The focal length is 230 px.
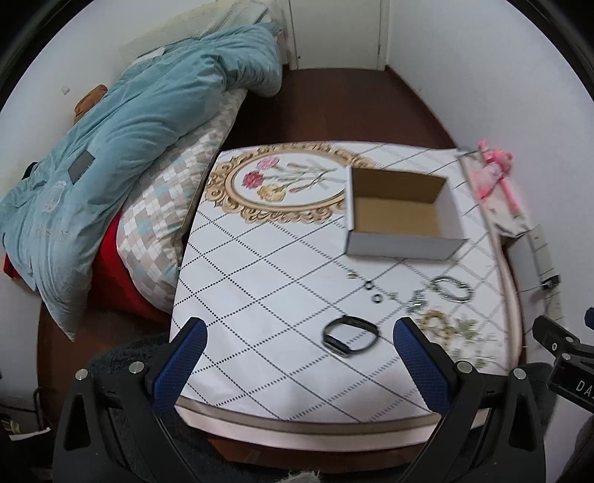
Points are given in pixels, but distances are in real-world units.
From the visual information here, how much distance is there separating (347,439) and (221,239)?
36.8cm

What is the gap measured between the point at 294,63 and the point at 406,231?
7.151 ft

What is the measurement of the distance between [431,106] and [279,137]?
1049mm

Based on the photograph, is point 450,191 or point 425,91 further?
point 425,91

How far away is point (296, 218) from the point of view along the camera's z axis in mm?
379

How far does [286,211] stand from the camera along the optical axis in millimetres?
386

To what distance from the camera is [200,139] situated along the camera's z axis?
49.7cm

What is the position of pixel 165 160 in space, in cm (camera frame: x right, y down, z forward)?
(-31.9, -22.1, 44.7)

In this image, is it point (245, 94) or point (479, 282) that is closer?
point (479, 282)

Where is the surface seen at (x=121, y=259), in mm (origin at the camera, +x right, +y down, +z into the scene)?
(-351, 13, 352)

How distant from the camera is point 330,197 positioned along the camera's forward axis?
392 mm

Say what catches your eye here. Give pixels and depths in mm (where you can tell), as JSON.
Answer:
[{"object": "blue quilt", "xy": [149, 111], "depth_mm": 353}, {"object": "counter", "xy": [260, 282], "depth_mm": 335}, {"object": "black wristband", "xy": [351, 336], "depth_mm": 290}, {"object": "silver chain bracelet", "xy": [452, 289]}, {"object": "open cardboard box", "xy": [403, 217], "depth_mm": 359}]

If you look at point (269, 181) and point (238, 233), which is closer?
point (238, 233)

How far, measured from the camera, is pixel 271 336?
29.9 centimetres

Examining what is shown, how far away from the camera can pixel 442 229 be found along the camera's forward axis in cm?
33.5

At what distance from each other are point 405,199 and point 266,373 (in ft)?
1.197

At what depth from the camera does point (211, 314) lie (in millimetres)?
317

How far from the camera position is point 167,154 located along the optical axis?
1.498 feet
